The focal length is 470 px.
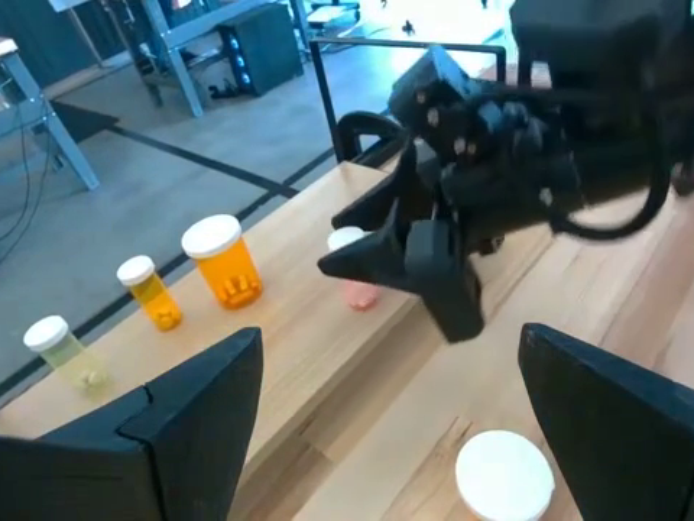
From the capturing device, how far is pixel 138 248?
7.320ft

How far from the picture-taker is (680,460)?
2.38 inches

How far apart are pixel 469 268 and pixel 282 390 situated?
15.9cm

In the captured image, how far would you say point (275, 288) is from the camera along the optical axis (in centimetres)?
39.5

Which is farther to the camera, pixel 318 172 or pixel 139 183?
pixel 139 183

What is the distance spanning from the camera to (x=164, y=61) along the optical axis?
3.387 metres

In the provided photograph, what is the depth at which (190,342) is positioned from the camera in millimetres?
368

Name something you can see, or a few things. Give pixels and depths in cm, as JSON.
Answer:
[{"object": "white-capped bottle", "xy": [502, 475], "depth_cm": 22.4}]

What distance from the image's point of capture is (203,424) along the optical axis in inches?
2.88

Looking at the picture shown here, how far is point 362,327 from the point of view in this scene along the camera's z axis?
1.124 ft

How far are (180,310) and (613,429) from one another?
1.226ft

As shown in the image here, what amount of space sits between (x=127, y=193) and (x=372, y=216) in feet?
8.892

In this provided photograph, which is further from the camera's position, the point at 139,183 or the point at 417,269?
the point at 139,183

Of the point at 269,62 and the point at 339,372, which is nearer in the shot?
the point at 339,372

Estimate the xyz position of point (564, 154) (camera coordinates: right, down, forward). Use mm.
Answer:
(106, -52, 227)

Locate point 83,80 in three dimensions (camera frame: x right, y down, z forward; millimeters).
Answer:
(-2576, -1757, 4546)

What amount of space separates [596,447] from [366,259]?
204mm

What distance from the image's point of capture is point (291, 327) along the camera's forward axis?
357 mm
